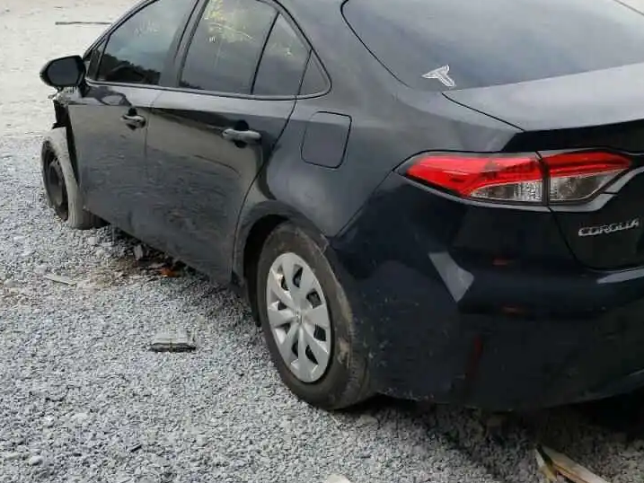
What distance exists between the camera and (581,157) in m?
2.60

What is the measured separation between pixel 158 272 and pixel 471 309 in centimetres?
271

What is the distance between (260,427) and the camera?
11.3 ft

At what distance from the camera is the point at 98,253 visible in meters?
5.42

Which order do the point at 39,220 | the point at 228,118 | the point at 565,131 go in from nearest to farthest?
1. the point at 565,131
2. the point at 228,118
3. the point at 39,220

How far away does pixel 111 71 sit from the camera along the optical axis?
489 cm

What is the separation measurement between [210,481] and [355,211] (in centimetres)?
102

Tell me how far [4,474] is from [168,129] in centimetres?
163

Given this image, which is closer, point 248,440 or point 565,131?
point 565,131

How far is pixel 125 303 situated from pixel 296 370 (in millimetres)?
1441

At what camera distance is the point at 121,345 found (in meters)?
4.21

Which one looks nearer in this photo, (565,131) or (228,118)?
(565,131)

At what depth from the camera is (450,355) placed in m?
2.83

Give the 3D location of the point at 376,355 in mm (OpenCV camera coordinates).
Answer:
(183, 378, 3070)

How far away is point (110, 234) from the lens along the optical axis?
5.72 meters

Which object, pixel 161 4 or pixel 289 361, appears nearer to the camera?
pixel 289 361

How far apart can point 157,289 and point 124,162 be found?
2.22 feet

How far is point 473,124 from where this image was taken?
2.74 meters

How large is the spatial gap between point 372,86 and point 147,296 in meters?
2.11

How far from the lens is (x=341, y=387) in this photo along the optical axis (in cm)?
330

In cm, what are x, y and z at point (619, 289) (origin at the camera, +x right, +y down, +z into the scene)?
(88, 14, 268)

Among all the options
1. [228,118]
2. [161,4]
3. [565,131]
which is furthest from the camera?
[161,4]

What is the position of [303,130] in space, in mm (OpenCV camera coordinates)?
(-67, -397, 3278)
